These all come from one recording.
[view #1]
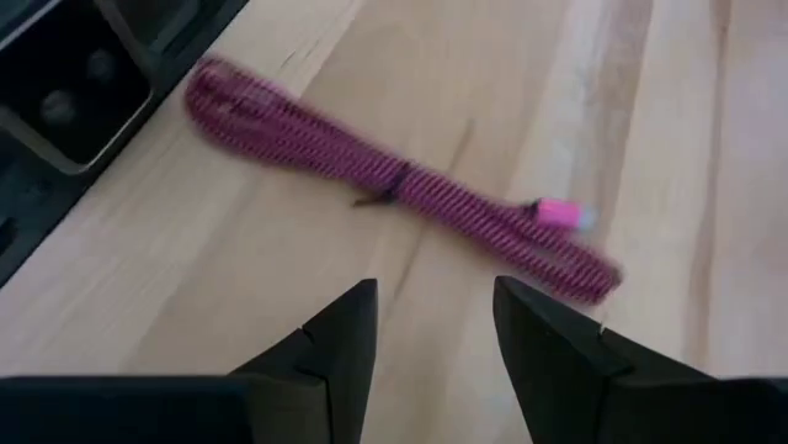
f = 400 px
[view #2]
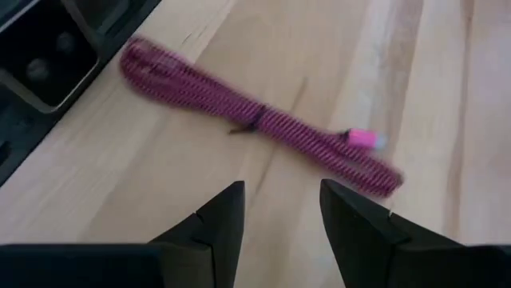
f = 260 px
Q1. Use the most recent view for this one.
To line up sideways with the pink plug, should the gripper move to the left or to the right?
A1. right

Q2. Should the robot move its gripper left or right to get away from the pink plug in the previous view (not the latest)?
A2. left

